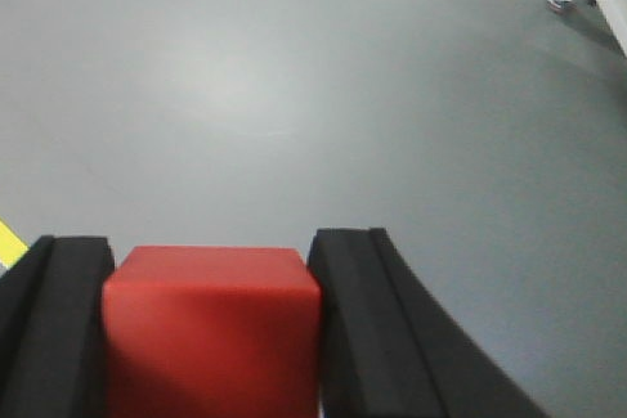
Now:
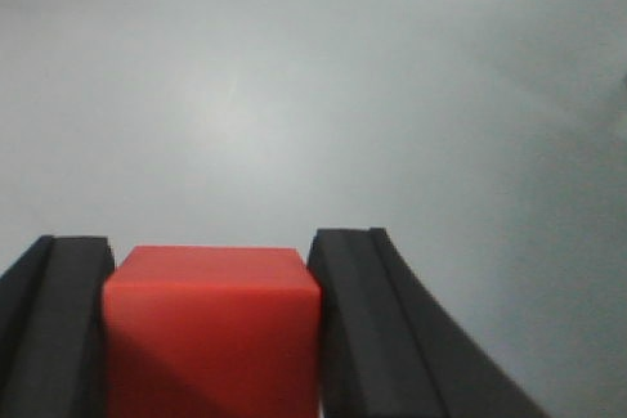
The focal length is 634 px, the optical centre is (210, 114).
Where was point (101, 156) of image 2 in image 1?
[74, 61]
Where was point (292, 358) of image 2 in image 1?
moved
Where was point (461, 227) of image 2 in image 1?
[390, 120]
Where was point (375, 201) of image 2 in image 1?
[315, 99]
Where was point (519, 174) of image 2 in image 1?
[446, 78]
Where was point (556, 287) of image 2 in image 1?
[469, 168]
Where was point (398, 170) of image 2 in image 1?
[338, 75]
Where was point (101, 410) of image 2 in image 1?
on the gripper
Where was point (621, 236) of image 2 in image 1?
[532, 128]
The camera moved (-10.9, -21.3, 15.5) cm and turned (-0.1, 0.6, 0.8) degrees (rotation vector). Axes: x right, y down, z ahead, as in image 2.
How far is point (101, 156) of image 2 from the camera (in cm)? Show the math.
In image 1: (74, 61)
Lens distortion: small
With the camera's turn undone = (74, 61) rotated by (0.1, -0.6, -0.8) degrees = (66, 62)
Disparity in y = 62 − 156 = -94 px
Pixels from centre = 62 − 114 = -52 px
Depth = (focal length × move down − pixels from centre × move ahead) ÷ disparity = (634 × (-21.3) − (-52) × 15.5) ÷ (-94) = (-13504.2 − (-806)) ÷ (-94) = -12698.2 ÷ (-94) = 135.1 cm
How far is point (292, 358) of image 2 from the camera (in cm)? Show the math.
In image 1: it moved, so can't triangulate
Depth by eye ≈ 10.9 cm
